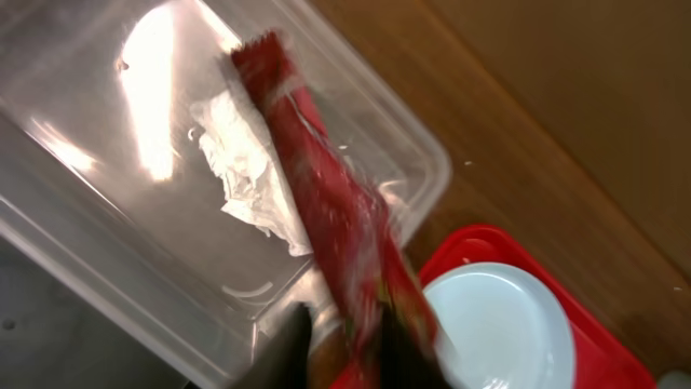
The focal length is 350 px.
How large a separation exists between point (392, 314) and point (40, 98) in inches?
11.99

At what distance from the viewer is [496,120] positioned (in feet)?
1.120

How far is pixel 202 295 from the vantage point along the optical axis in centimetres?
26.8

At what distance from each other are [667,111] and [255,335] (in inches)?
16.57

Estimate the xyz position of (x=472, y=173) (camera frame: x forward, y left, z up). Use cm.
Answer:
(33.3, -12.0, 2.1)

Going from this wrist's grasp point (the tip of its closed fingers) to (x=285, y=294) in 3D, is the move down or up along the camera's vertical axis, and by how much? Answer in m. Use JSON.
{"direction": "down", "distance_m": 0.046}

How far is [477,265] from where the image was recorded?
0.320 meters

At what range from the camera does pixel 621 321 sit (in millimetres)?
366

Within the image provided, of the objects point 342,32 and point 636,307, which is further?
point 636,307

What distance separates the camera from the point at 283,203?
0.251 metres

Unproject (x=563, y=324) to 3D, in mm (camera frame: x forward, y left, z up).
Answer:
(318, -199, -118)

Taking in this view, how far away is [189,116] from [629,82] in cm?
39.6

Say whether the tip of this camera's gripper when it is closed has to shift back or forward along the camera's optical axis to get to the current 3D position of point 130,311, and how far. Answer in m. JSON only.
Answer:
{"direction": "forward", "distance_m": 0.081}

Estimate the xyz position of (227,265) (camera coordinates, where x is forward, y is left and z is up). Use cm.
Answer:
(27.6, 9.4, -5.5)

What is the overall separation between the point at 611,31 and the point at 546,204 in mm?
169

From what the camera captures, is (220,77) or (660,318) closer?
(220,77)

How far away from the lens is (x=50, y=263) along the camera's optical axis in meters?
0.162

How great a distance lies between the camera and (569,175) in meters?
0.358

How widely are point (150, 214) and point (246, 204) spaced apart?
0.077 meters

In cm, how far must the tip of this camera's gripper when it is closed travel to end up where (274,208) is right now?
16.6

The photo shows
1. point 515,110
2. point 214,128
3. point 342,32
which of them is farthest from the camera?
point 515,110

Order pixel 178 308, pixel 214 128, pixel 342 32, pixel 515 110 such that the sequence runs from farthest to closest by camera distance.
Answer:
pixel 515 110 > pixel 342 32 > pixel 214 128 > pixel 178 308

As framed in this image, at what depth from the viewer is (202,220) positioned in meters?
0.273

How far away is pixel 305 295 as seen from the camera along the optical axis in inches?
11.29

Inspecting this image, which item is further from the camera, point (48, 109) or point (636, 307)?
point (636, 307)

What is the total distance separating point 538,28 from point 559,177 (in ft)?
0.485

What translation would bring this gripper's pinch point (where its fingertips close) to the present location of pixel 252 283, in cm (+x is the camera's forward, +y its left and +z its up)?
(18.3, 7.4, -3.6)
